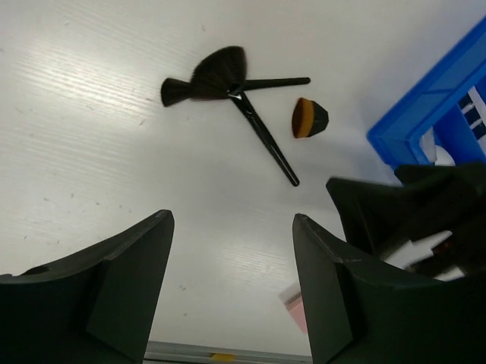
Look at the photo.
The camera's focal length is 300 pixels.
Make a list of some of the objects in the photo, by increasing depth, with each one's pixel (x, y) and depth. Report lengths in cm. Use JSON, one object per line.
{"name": "black fan makeup brush", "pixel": [222, 74], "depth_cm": 31.2}
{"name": "black makeup brush", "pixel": [173, 91], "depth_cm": 31.6}
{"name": "short black makeup brush", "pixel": [174, 91], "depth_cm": 31.7}
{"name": "black makeup brush", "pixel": [249, 84], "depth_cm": 33.6}
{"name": "blue plastic bin", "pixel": [432, 102], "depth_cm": 34.0}

